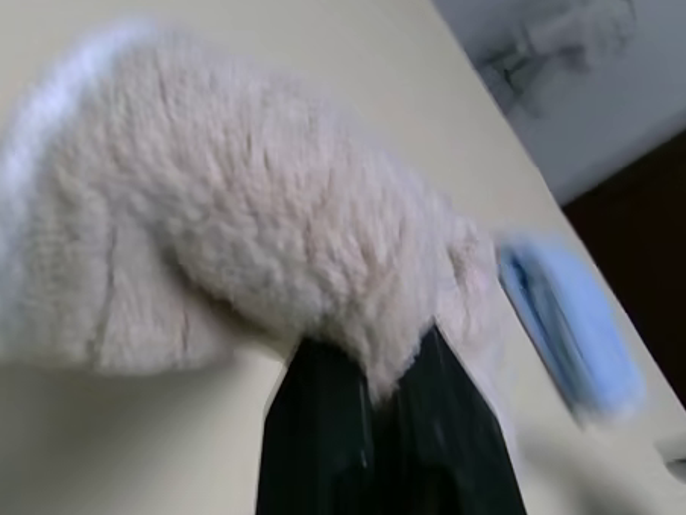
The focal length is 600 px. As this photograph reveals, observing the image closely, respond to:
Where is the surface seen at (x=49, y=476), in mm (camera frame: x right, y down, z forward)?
(-103, 77, 204)

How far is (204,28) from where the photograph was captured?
438 mm

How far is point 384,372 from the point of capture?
0.09 m

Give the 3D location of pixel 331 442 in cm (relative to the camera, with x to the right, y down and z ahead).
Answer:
(-0.2, 2.4, 7.7)

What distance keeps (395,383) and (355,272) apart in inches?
0.69

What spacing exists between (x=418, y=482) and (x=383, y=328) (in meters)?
0.02

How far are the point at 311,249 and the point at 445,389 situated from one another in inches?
1.10

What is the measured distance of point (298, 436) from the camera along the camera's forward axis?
0.08 metres

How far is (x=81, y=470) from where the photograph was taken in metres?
0.21

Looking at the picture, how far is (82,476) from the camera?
21.2 centimetres

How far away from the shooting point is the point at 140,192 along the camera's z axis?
0.08 meters

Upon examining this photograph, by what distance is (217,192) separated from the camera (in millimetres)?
86

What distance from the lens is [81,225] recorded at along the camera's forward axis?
0.273 ft

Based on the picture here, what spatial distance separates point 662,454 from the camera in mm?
645

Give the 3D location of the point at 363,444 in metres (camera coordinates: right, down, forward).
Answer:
(0.003, 0.024, 0.078)

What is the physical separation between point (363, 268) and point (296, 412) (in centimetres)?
2.3

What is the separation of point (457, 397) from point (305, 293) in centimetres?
2.6
